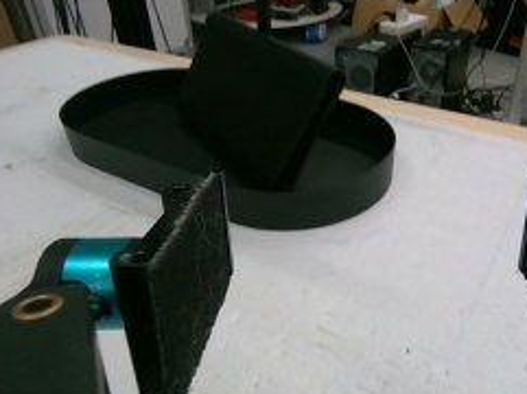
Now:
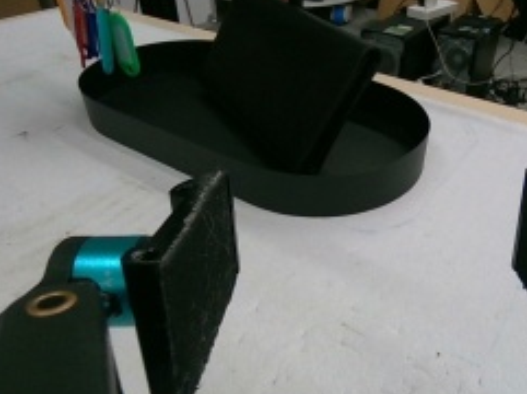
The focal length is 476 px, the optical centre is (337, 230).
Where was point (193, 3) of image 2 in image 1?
[169, 28]
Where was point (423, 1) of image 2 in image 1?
[394, 16]
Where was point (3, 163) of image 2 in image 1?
out of view
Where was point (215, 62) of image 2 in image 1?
[190, 88]
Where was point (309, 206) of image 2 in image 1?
[284, 221]
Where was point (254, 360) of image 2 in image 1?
[237, 365]
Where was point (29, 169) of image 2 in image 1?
[15, 200]
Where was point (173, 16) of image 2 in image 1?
[150, 43]
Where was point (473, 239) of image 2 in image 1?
[439, 243]
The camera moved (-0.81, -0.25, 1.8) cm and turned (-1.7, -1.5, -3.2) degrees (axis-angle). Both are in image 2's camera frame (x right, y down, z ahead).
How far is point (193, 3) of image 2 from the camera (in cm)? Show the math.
Same point in image 1: (169, 28)
Lens distortion: small
Without the rotation = (169, 28) rotated by (1.7, 1.5, 3.2) degrees = (193, 4)
Shift in y = 4 − 3 = 1 px, too small to triangulate
Estimated depth ≈ 236.7 cm
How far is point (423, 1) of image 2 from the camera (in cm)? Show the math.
Same point in image 1: (394, 16)
Lens distortion: small
Without the rotation = (394, 16) rotated by (1.7, 1.5, 3.2) degrees = (420, 2)
Shift in x = 420 − 423 = -3 px, too small to triangulate
Estimated depth ≈ 174.3 cm
